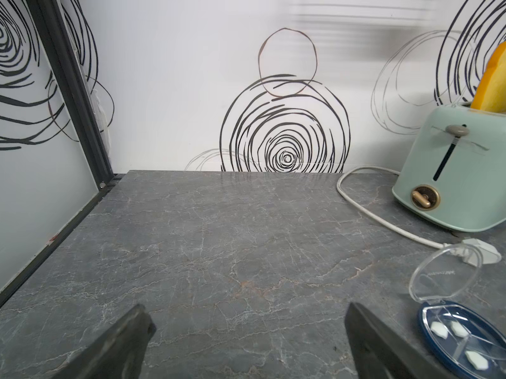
Can you tell me the distance from the gripper's fingers to the white pill at 477,359, in cm?
=> 23.5
